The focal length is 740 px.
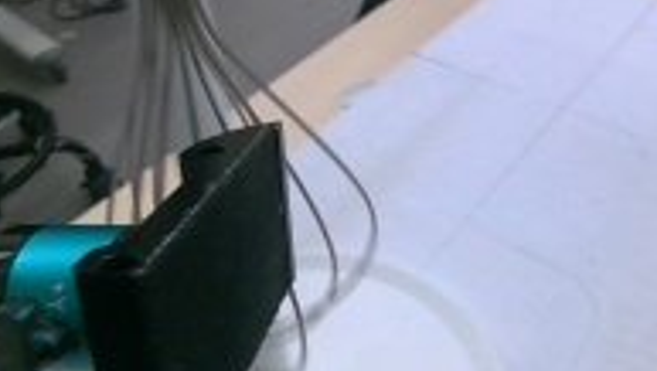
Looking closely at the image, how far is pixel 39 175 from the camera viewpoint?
1.53m

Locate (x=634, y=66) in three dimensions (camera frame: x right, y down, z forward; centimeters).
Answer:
(23.7, -9.3, 54.0)

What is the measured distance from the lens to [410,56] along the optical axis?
58.0 cm

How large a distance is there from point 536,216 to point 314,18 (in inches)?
60.17

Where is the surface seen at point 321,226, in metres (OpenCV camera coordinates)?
(-0.002, 0.022, 0.430)

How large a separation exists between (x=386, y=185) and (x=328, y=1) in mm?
1549

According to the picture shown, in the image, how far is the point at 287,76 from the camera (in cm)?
58.0

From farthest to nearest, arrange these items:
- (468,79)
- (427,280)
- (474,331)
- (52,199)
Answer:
(52,199), (468,79), (427,280), (474,331)

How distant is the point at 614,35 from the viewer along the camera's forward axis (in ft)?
1.88

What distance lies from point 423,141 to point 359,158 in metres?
0.05

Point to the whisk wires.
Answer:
(171, 45)

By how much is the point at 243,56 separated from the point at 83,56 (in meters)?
0.37

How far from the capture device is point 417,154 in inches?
19.47

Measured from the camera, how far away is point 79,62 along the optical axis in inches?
72.41

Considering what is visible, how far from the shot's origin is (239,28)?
188.5 cm

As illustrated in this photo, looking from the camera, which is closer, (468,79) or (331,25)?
(468,79)

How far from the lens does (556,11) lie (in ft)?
2.00

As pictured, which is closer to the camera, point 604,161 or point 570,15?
point 604,161
